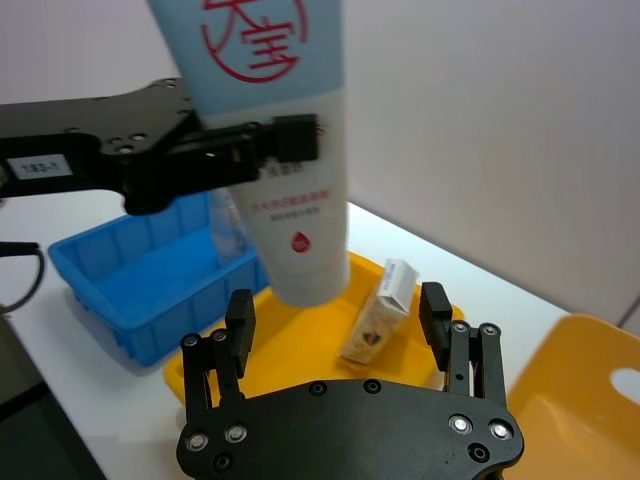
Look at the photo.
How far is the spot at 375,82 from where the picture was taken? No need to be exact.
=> approx. 56cm
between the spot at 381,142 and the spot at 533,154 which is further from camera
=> the spot at 381,142
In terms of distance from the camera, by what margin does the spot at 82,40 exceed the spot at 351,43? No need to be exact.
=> approx. 13cm
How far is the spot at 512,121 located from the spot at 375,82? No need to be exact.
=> approx. 19cm
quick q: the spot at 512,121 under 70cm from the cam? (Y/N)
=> Y
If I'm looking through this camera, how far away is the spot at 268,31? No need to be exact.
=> approx. 13cm
